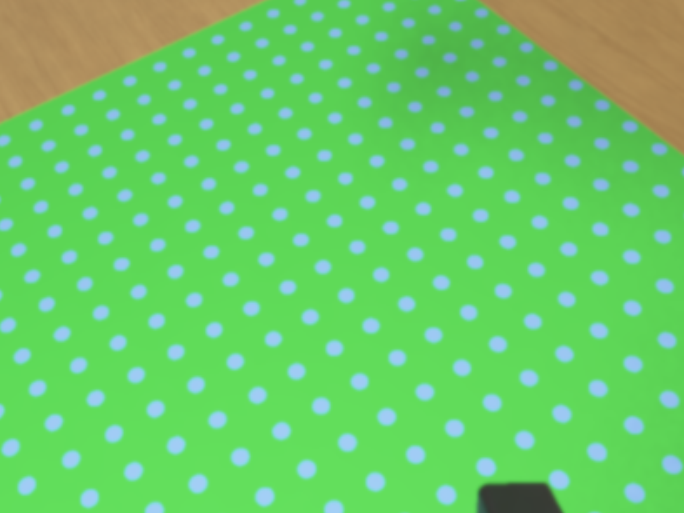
How far does the camera sit from the spot at column 312, row 499? (in cm) Answer: 35 cm
Is the spot at column 201, row 477 nearer than 20 cm to the camera or not? True or false? Answer: false
Is distance camera to the spot at column 603, row 44 smaller than 110 cm? True or false? Answer: false
Estimate the distance between the camera and the spot at column 489, row 193. (in cm) Answer: 44 cm
